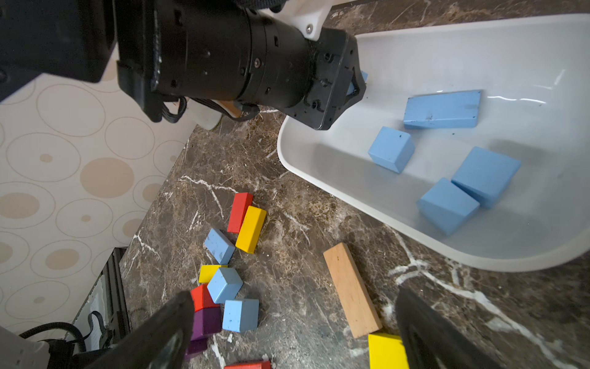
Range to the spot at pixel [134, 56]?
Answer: 0.102 meters.
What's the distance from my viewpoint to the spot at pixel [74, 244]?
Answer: 0.536 meters.
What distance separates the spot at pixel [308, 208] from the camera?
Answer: 0.271 meters.
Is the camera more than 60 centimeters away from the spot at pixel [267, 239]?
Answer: No.
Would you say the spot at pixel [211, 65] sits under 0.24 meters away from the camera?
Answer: Yes.
